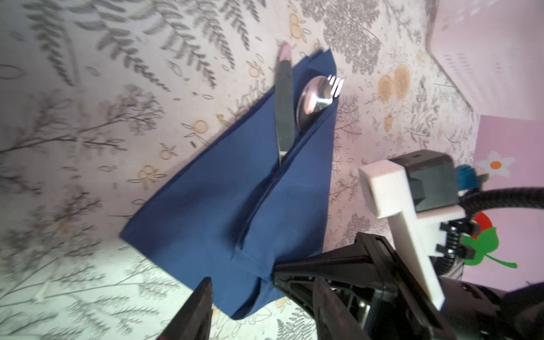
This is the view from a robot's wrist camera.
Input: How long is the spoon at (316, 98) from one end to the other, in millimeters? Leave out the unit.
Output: 41
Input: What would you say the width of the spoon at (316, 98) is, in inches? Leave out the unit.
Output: 0.9
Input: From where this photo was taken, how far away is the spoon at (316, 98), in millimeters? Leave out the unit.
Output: 162
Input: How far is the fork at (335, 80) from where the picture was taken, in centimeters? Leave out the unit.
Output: 16.9
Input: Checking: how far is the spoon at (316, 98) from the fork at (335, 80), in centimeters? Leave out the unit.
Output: 2.6
